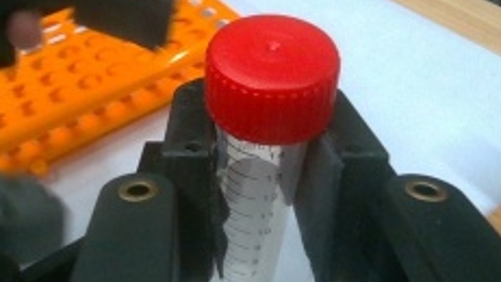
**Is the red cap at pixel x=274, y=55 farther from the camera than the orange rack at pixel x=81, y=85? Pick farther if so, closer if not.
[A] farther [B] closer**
[B]

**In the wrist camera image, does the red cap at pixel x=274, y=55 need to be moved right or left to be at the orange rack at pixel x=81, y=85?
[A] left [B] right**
[A]

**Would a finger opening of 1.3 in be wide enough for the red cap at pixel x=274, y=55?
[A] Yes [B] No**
[A]

